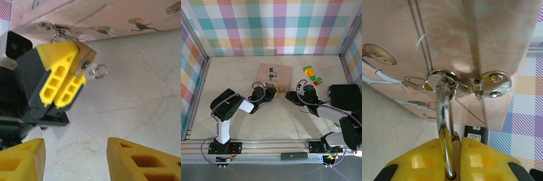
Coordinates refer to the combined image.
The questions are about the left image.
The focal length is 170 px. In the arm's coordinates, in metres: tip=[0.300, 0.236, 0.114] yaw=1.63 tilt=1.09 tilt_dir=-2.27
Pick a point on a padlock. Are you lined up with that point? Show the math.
Padlock: at (83, 59)
Where the gripper would land, going straight down: (167, 134)
Offset right in the image ≈ -0.033 m
Offset up in the image ≈ 0.068 m
Image right, in the arm's axes = (cos(yaw), sin(yaw)) = (cos(1.63), sin(1.63)) = (-0.059, 0.998)
Image up, in the arm's axes = (-sin(yaw), cos(yaw)) = (-0.998, -0.059)
Move = offset right · image right + offset up · image up = -0.033 · (-0.059, 0.998) + 0.068 · (-0.998, -0.059) = (-0.066, -0.037) m
Goal = tip + move = (0.300, 0.236) + (-0.066, -0.037) = (0.234, 0.199) m
Length of the move = √((-0.066)² + (-0.037)²) = 0.076 m
Lined up (within 0.02 m)? 0.076 ≥ 0.02, so no
